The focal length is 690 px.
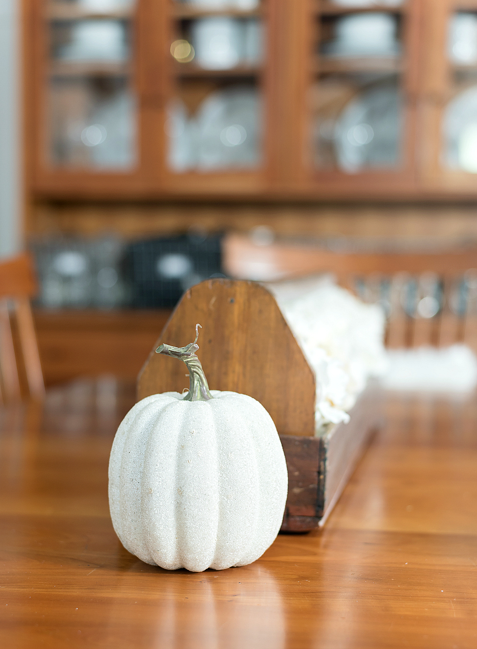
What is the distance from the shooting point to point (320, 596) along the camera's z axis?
42 cm

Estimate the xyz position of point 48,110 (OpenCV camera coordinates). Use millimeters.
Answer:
(-718, -808, 2617)

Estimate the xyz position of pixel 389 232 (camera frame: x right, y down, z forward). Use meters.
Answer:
(0.59, -0.36, 2.71)

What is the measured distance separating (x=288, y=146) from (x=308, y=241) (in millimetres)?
348

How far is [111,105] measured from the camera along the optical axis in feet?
8.55

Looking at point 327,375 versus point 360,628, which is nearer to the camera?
point 360,628

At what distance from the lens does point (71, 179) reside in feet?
8.45

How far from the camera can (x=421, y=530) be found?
0.56 metres

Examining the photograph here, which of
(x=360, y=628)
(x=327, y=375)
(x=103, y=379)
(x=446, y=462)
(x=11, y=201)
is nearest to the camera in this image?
(x=360, y=628)

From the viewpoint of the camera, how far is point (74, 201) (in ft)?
9.26

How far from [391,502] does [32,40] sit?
8.14 ft

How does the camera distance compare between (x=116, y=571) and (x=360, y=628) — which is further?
(x=116, y=571)

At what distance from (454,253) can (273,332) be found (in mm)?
1303

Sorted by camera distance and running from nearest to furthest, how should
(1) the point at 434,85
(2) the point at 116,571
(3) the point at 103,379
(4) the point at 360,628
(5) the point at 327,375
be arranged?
(4) the point at 360,628 → (2) the point at 116,571 → (5) the point at 327,375 → (3) the point at 103,379 → (1) the point at 434,85

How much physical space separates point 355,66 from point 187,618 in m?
2.42

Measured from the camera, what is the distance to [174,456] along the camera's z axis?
43 centimetres

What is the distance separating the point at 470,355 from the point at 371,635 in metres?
1.37

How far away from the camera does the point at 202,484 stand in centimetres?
43

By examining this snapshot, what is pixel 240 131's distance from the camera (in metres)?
2.55

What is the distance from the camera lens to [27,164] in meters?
2.60

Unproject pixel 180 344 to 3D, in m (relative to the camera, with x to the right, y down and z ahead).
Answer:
(-0.05, 0.02, 0.54)

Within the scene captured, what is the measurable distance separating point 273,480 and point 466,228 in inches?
94.8

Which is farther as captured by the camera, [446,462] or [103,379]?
[103,379]
